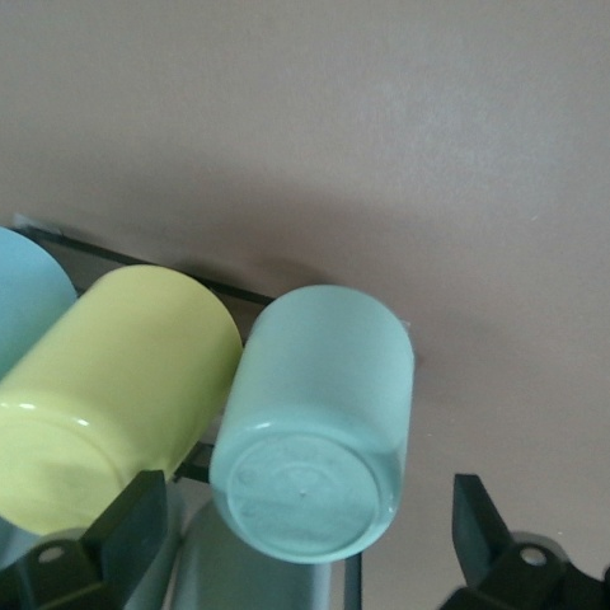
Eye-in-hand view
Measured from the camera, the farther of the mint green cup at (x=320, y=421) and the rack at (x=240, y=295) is the rack.
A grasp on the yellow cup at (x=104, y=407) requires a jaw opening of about 6.1 centimetres.
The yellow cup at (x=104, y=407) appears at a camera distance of 13.8 centimetres.
